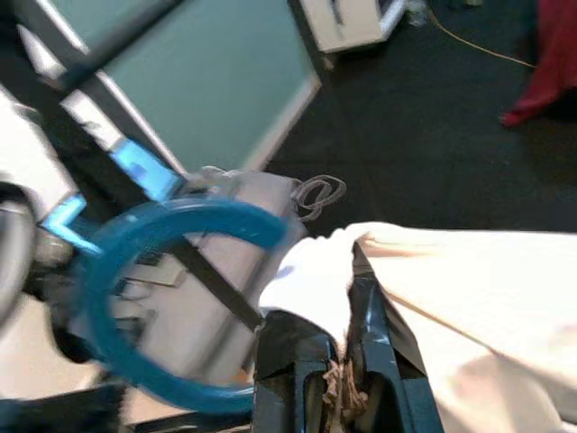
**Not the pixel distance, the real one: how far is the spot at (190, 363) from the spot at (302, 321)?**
I'd say 71.9 centimetres.

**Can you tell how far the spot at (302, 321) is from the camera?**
About 7.4 centimetres.

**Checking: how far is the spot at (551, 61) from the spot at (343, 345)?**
~128.4 centimetres

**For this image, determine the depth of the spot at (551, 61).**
About 102.7 centimetres from the camera.

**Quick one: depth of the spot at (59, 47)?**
90.2 centimetres from the camera.

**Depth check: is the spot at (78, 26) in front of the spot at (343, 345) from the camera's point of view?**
no

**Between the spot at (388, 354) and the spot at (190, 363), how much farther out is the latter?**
Roughly 64.4 centimetres farther from the camera.

